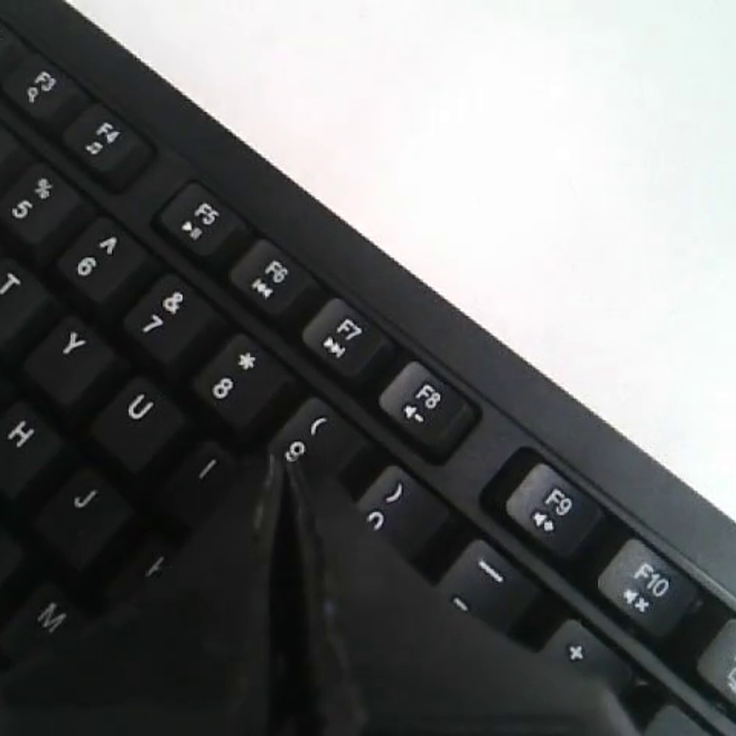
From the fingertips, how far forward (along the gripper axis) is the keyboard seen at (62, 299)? Still 46 mm.
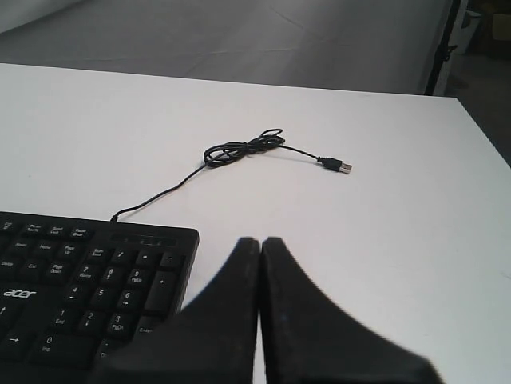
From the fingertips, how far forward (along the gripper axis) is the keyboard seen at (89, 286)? Still 142 mm.
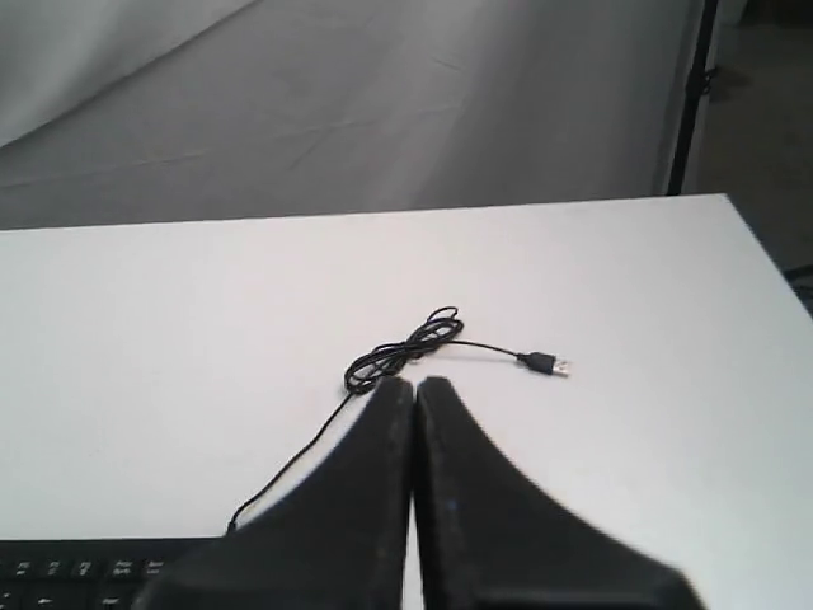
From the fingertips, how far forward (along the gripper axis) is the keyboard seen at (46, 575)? Still 184 mm.
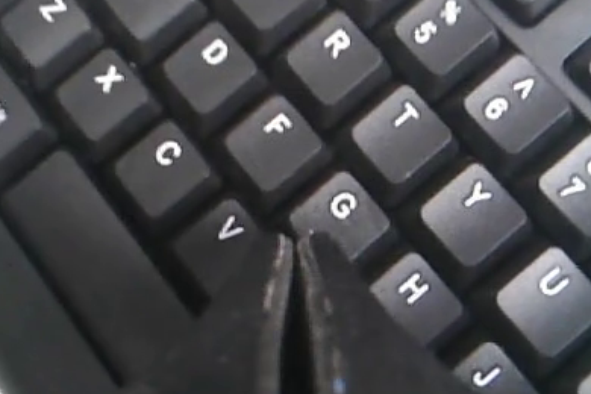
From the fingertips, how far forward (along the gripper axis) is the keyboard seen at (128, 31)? Still 42 mm.
